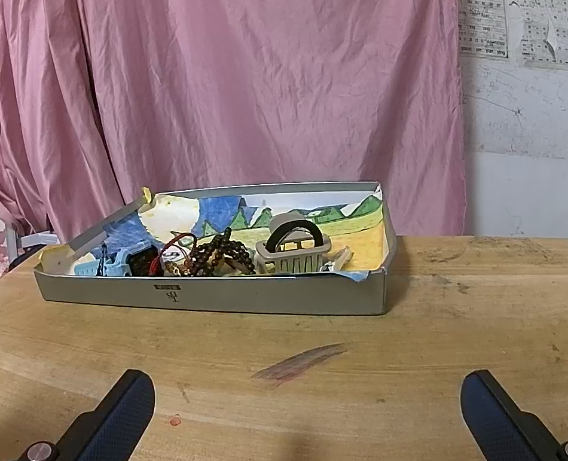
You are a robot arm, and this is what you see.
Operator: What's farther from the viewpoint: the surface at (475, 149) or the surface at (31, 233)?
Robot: the surface at (31, 233)
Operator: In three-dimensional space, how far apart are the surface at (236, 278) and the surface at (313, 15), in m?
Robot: 0.741 metres
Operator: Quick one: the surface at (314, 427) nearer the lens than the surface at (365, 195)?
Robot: yes
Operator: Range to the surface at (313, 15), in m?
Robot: 0.756 metres
